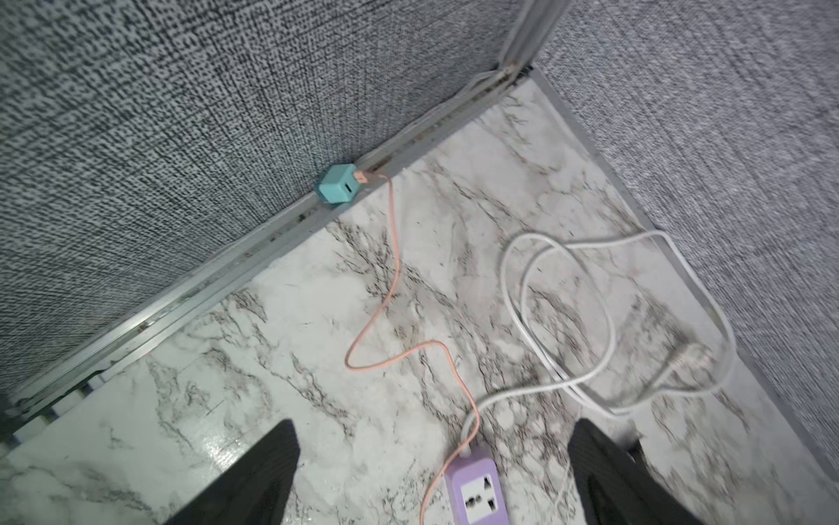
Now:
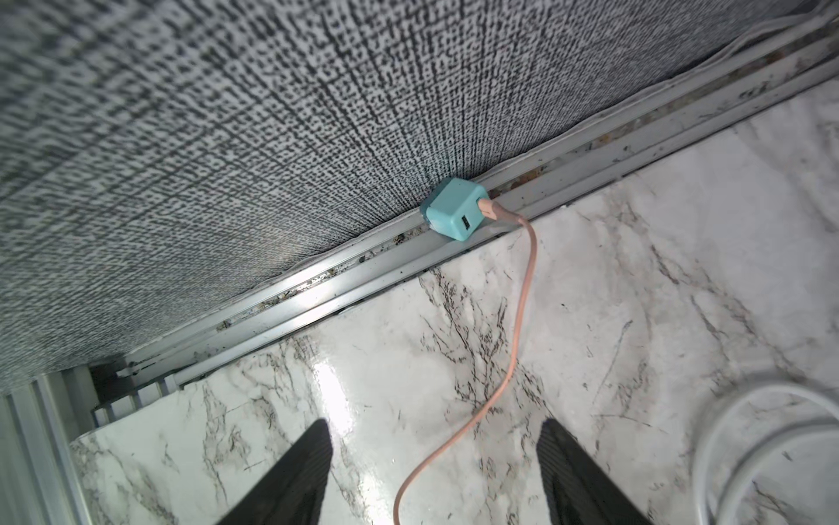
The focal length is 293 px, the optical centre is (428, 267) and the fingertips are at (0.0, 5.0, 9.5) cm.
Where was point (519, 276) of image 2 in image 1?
[388, 211]
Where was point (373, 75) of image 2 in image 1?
[286, 85]
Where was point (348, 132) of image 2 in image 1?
[270, 120]
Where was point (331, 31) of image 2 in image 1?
[270, 62]
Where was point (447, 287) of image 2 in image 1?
[346, 228]
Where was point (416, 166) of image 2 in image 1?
[308, 153]
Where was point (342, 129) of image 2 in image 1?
[267, 117]
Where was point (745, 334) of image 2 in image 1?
[506, 216]
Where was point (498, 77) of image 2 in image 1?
[348, 92]
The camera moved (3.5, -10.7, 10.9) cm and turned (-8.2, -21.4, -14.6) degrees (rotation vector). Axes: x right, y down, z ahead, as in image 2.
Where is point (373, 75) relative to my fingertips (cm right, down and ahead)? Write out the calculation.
Same point in image 1: (286, 85)
Lens distortion: small, but non-square pixels can throw off triangulation
Depth by eye ≈ 10.9 cm
Right of the camera ≈ -2.1 cm
Down from the camera ≈ -6.7 cm
Offset = (right, down, depth) − fingertips = (-2.1, -6.7, 10.9) − (0.0, 5.0, 9.5) = (-2.1, -11.7, 1.4) cm
Between the fingers? no
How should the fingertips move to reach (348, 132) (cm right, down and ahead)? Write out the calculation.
Same point in image 1: (270, 120)
Lens distortion: small
Without the rotation = (270, 120) rotated by (8.2, 21.4, 14.6) degrees = (429, 59)
Disparity in x = 429 − 348 = 81 px
Pixels from centre = 429 − 428 = 1 px
Depth = (focal length × move right − pixels from centre × move ahead) ÷ disparity = (293 × 3.5 − 1 × 10.9) ÷ 81 = (1025.5 − 10.9) ÷ 81 = 1014.6 ÷ 81 = 12.5 cm
Right of the camera ≈ -3.5 cm
Down from the camera ≈ -5.4 cm
Offset = (right, down, depth) − fingertips = (-3.5, -5.4, 12.5) − (0.0, 5.0, 9.5) = (-3.5, -10.4, 3.0) cm
Between the fingers? no
